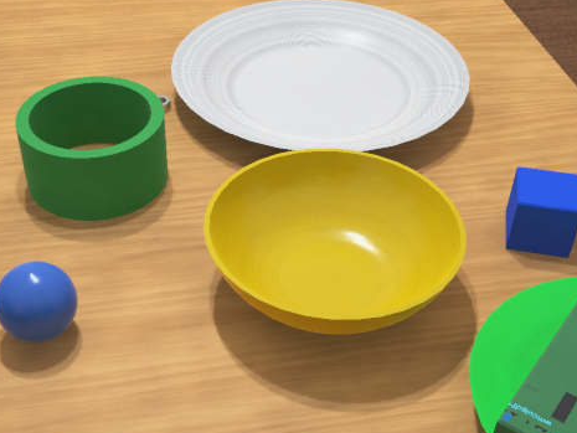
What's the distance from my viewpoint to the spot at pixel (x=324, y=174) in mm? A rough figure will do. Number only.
534
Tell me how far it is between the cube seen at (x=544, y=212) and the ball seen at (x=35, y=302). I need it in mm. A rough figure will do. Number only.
288
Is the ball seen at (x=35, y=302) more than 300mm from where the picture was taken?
yes
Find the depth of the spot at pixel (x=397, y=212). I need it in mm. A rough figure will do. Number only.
523
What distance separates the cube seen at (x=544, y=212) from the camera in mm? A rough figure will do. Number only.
511
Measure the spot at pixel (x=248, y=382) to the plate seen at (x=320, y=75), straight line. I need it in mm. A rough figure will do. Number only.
302
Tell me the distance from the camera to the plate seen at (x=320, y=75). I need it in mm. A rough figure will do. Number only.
674
